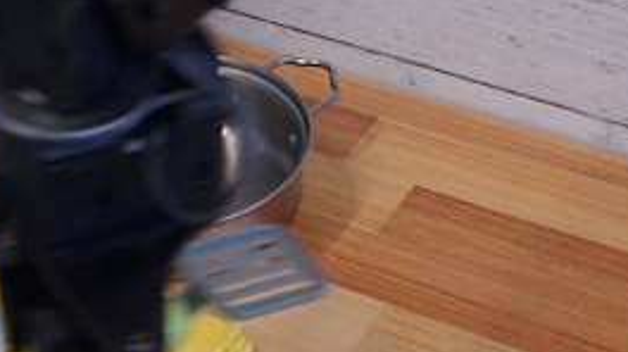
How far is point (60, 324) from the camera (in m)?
0.347
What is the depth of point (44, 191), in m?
0.323
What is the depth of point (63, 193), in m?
0.326
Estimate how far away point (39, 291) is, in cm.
39.3
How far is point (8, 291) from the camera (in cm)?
38.6
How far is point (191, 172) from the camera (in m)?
0.342
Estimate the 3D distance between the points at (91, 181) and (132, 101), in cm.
2.4
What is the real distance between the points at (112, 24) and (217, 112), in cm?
3.9
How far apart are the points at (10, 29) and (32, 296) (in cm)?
11.1
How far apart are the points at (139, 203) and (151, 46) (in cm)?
5.1
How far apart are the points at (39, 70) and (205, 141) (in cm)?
4.7
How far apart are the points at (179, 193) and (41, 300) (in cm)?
7.3
